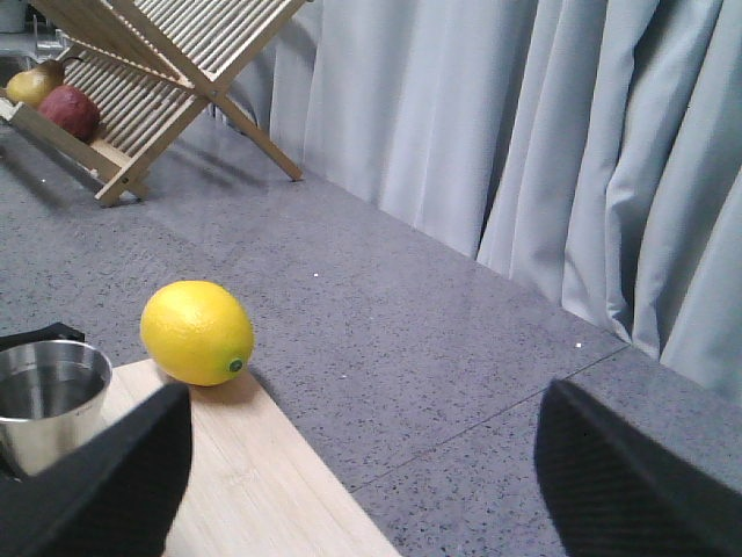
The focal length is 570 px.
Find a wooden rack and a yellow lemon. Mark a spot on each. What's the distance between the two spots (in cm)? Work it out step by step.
Wooden rack: at (164, 58), depth ≈ 68.6 cm
Yellow lemon: at (197, 327), depth ≈ 35.6 cm
Gap in the image plane ≈ 32.0 cm
Depth gap = 68.6 − 35.6 = 33.0 cm
Straight-line distance = √(gap in the image plane² + depth gap²) = √(32.0² + 33.0²) = 46.0 cm
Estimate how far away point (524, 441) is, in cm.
40.5
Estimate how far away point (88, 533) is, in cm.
7.2
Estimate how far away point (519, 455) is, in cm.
39.2
